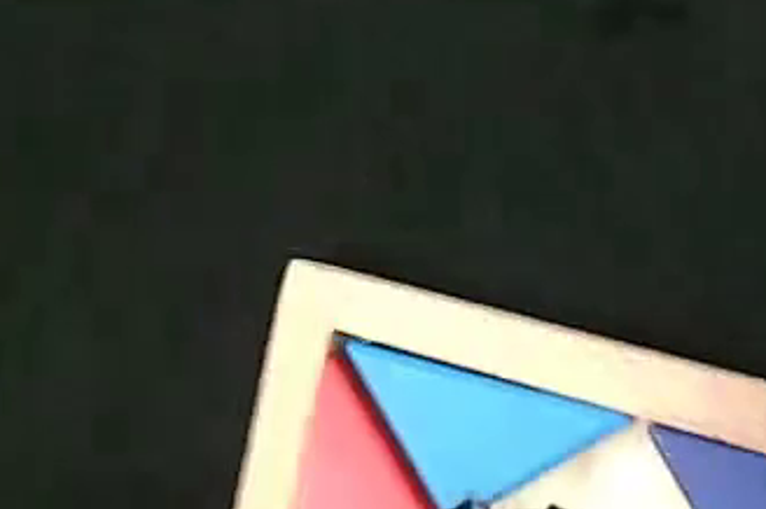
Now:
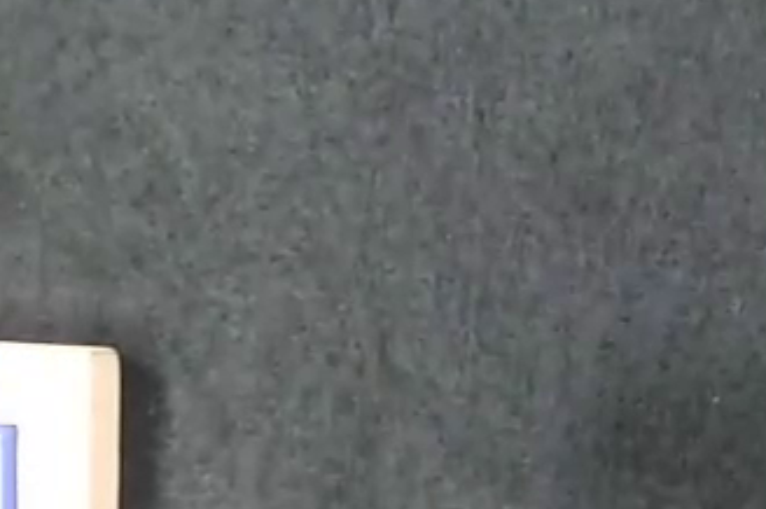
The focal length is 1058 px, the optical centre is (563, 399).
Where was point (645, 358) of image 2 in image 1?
out of view
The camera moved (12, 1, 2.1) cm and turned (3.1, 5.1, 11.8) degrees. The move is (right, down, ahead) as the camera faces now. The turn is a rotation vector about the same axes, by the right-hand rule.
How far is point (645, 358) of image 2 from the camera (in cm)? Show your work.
In image 1: out of view, so can't triangulate
Depth by eye ≈ 14.7 cm
